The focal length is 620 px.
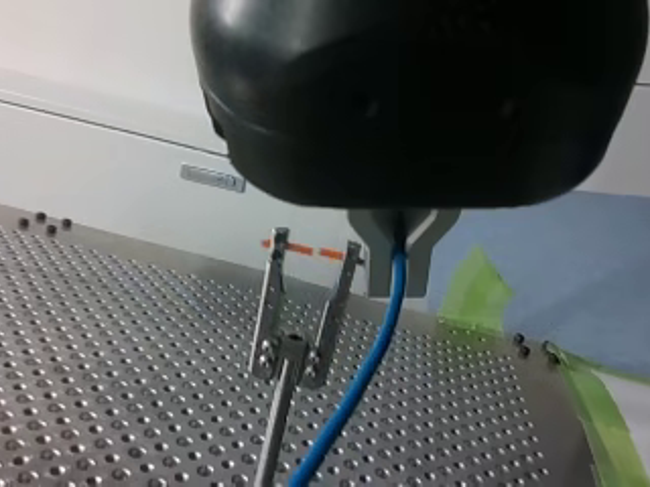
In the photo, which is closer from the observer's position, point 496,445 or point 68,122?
point 496,445

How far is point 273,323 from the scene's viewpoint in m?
0.25

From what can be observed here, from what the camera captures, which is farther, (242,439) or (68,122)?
(68,122)

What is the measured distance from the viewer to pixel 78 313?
1.622 ft

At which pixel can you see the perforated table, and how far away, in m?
(63, 335), 0.459 m

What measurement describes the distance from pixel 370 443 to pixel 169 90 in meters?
1.09

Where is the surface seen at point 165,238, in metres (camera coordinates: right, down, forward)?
(-0.300, -0.009, 1.176)

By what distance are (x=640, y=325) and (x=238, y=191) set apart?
2.271 feet

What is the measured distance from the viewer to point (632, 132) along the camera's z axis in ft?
3.81

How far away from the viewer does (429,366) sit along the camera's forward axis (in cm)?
53.5

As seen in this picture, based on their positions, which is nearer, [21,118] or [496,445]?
[496,445]

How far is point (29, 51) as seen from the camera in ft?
4.46

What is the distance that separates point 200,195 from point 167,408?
78.1cm

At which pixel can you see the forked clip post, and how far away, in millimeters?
(291, 358), 248 millimeters

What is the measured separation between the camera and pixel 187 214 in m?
1.16

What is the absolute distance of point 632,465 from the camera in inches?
17.61

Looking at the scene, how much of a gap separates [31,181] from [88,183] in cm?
11.2

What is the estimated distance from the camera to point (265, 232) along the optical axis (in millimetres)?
1143

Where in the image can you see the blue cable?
(358, 382)

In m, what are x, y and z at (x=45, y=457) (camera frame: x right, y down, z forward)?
(-0.149, 0.115, 0.335)
